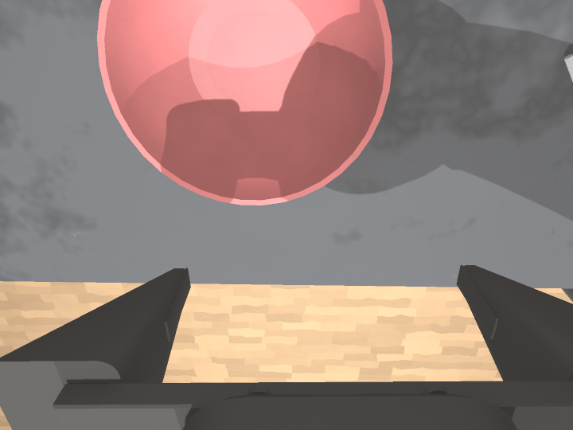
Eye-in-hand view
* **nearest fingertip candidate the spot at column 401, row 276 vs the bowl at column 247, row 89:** bowl
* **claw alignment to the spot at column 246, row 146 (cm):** 3.5 to the left, then 1.5 up
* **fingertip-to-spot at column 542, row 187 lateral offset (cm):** 13.8 to the right
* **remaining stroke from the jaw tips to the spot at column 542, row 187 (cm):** 10.6
